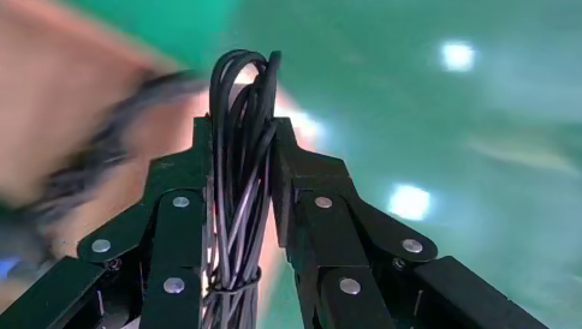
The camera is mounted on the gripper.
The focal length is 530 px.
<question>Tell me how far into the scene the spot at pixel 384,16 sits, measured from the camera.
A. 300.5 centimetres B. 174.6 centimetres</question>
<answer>B.</answer>
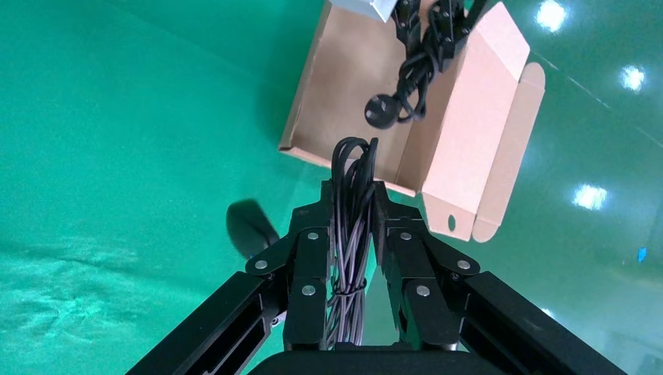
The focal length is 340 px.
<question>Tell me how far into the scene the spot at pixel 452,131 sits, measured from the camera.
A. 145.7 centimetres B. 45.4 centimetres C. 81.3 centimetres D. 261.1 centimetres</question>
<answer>B.</answer>
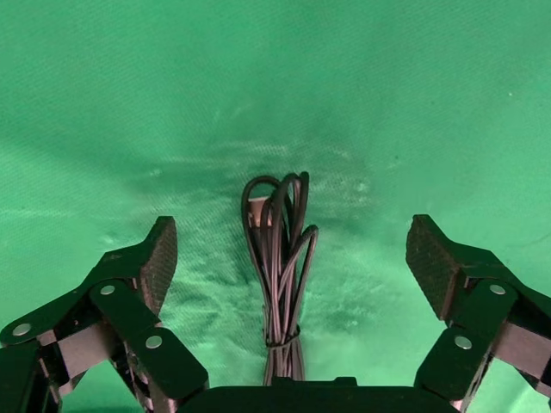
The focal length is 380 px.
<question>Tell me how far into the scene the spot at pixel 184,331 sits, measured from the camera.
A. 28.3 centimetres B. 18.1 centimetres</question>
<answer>B.</answer>
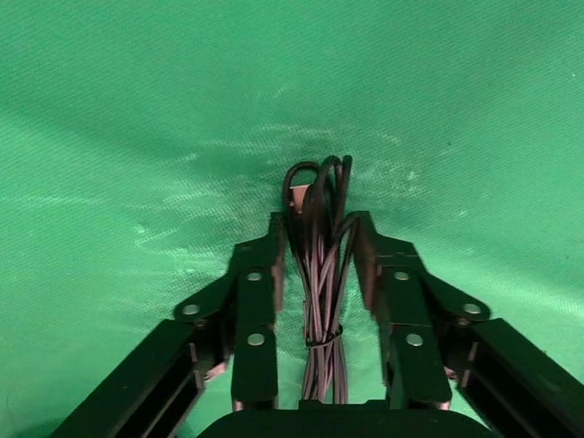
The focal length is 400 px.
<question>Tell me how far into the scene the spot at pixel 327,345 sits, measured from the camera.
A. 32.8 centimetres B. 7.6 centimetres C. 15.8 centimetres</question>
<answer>C.</answer>
